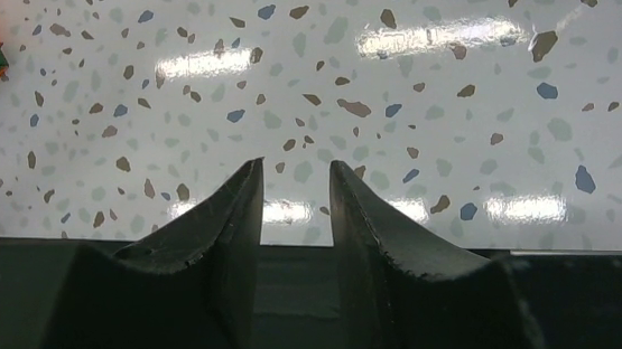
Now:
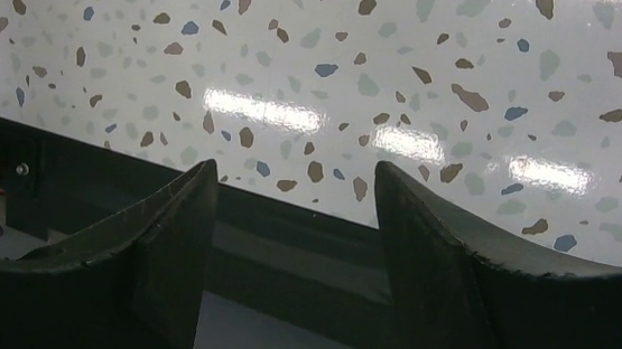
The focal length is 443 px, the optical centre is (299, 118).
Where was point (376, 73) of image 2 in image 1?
[275, 107]
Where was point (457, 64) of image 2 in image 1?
[337, 82]
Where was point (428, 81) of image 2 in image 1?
[318, 102]
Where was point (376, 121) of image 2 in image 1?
[285, 148]
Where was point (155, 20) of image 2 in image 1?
[90, 111]
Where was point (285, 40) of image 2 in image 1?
[198, 100]
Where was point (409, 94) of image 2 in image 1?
[306, 117]
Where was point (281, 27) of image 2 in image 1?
[193, 90]
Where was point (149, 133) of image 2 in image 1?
[100, 213]
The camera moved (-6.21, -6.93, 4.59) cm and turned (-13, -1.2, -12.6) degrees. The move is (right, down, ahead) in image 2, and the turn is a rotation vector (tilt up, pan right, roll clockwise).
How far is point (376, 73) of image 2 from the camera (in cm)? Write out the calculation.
In image 1: (275, 107)
Lens distortion: small
Without the rotation = (275, 107) rotated by (13, 1.2, 12.6) degrees = (298, 1)
Disparity in x = 298 − 376 = -78 px
Pixels from centre = 298 − 299 = -1 px
Depth = (focal length × move right − pixels from centre × move ahead) / disparity = (443 × (-6.21) − (-1) × 4.59) / (-78) = (-2751.03 − (-4.59)) / (-78) = -2746.44 / (-78) = 35.2 cm
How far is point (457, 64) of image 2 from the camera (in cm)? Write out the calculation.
In image 1: (337, 82)
Lens distortion: small
Without the rotation = (337, 82) rotated by (13, 1.2, 12.6) degrees = (367, -11)
Disparity in x = 367 − 457 = -90 px
Pixels from centre = 367 − 299 = 68 px
Depth = (focal length × move right − pixels from centre × move ahead) / disparity = (443 × (-6.21) − 68 × 4.59) / (-90) = (-2751.03 − 312.12) / (-90) = -3063.15 / (-90) = 34.0 cm
